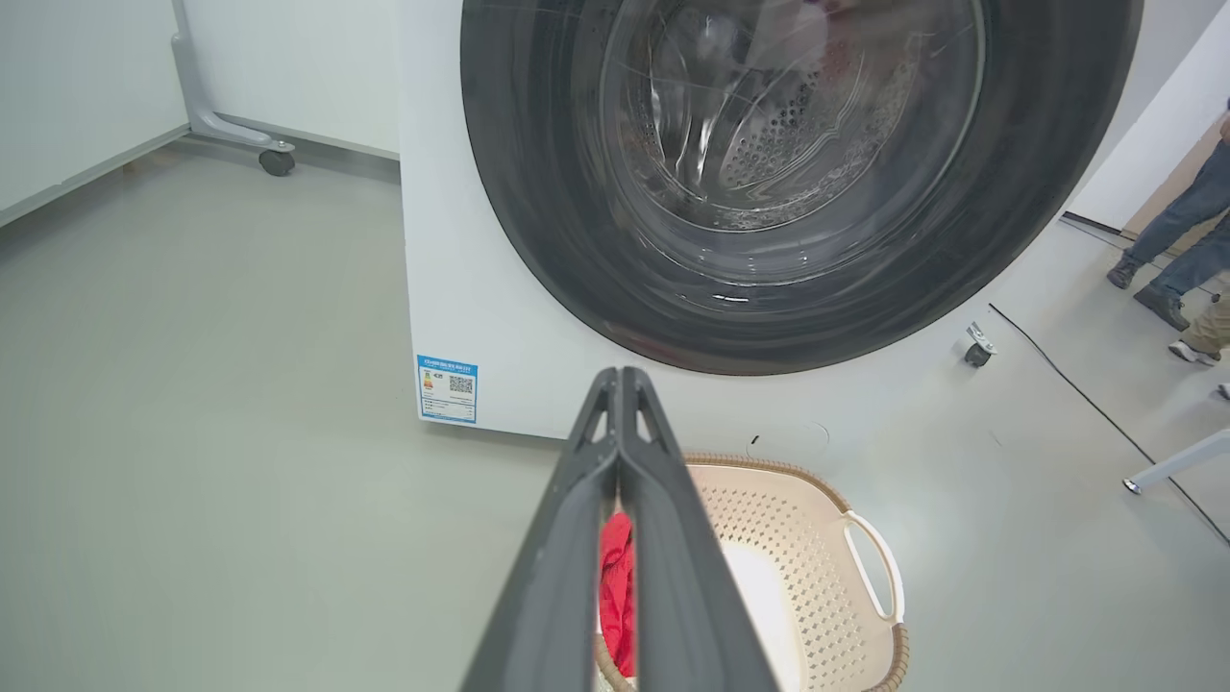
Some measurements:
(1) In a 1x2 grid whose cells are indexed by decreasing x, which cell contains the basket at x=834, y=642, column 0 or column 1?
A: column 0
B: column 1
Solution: A: column 0
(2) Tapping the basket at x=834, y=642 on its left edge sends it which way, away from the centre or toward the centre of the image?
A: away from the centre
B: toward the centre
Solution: A: away from the centre
